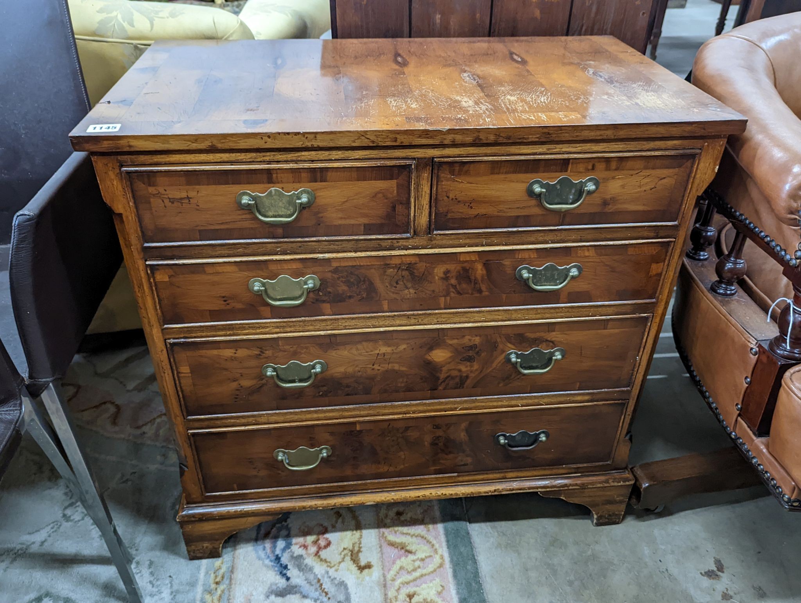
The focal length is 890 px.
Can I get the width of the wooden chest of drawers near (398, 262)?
690 millimetres

